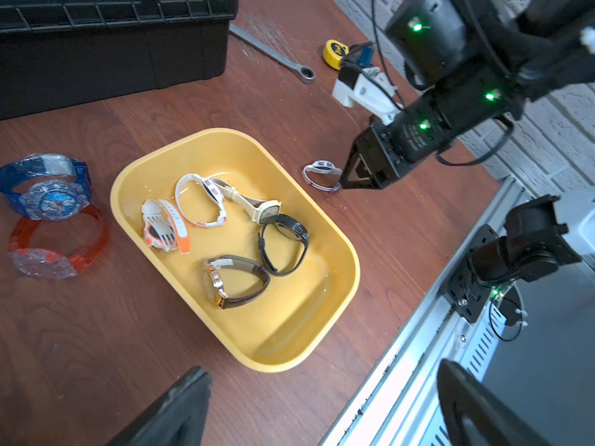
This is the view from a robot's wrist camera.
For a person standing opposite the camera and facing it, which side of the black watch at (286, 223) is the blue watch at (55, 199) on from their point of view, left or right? Right
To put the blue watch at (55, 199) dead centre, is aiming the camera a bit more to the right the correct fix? No
